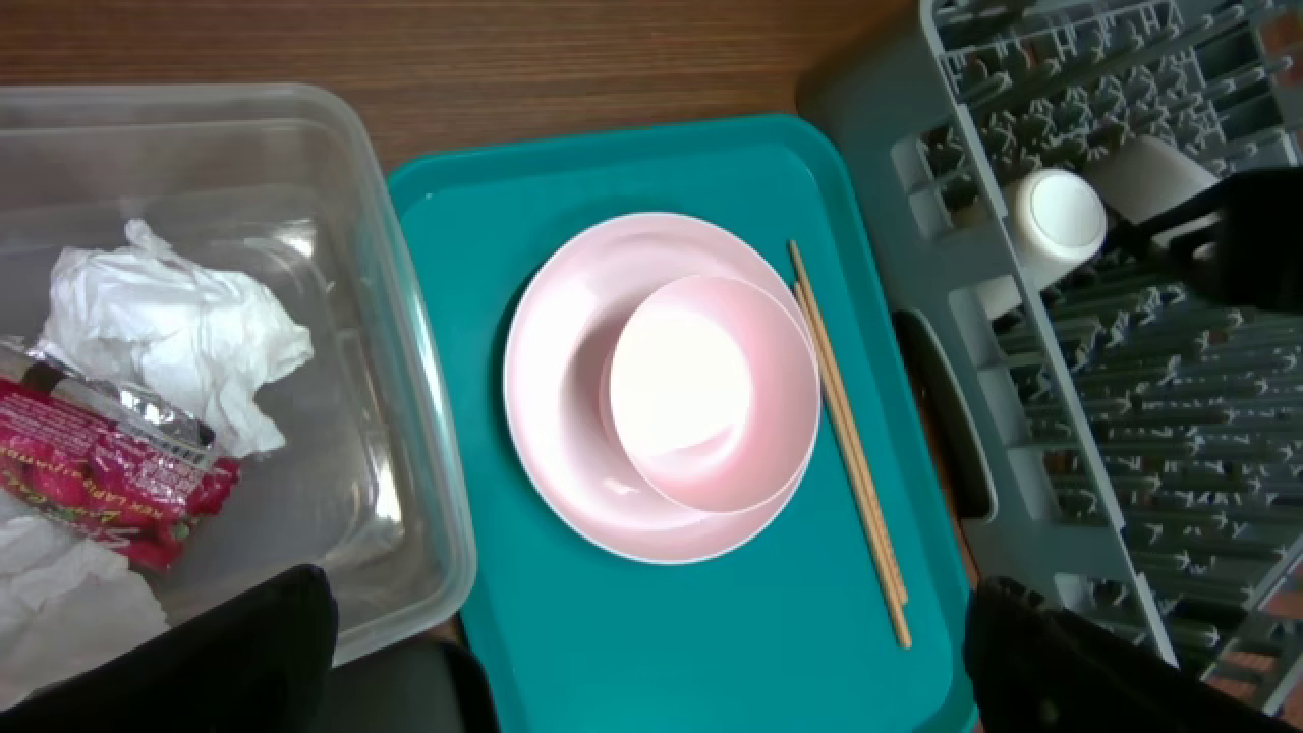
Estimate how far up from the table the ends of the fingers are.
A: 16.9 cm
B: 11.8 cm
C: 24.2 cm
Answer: C
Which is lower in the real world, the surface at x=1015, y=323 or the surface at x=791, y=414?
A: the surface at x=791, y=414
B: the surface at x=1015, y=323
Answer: A
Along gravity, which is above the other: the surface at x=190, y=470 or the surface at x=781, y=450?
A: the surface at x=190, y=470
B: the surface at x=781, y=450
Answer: A
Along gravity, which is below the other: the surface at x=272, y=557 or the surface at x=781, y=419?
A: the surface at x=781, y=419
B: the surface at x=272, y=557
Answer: B
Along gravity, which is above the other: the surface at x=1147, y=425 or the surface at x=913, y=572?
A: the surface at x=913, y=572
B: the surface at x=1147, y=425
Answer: B
